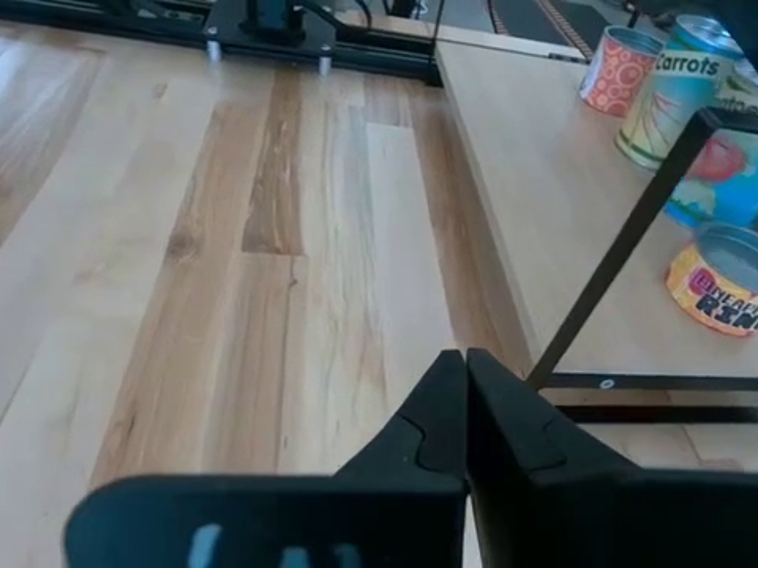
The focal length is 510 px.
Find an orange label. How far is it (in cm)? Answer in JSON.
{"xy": [720, 305], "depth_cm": 28.4}
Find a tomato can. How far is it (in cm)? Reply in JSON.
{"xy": [629, 49], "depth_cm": 44.2}
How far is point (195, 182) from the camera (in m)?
0.364
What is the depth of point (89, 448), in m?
0.224
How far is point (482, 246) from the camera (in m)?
0.379
